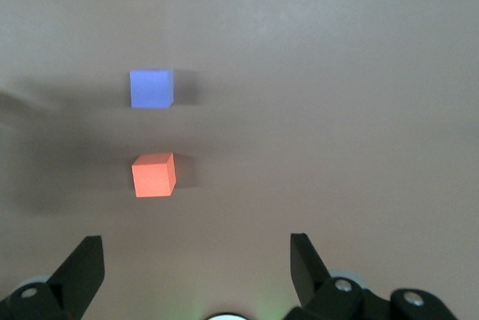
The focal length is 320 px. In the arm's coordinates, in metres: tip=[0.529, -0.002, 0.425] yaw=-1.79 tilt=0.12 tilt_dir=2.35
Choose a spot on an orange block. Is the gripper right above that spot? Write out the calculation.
Orange block: pixel (153, 173)
Going straight down, the gripper lands at: (225, 105)
Error right in the picture ≈ -0.122 m
Error up in the picture ≈ -0.108 m
Picture right, in the arm's axes = (cos(yaw), sin(yaw)) = (cos(-1.79), sin(-1.79)) = (-0.217, -0.976)
Picture up, in the arm's axes = (-sin(yaw), cos(yaw)) = (0.976, -0.217)
Move = error right × picture right + error up × picture up = -0.122 × (-0.217, -0.976) + (-0.108) × (0.976, -0.217) = (-0.079, 0.143) m
New position = tip + move = (0.529, -0.002) + (-0.079, 0.143) = (0.450, 0.141) m
Length of the move = √((-0.079)² + 0.143²) = 0.163 m
Lined up (within 0.02 m)? 0.163 ≥ 0.02, so no
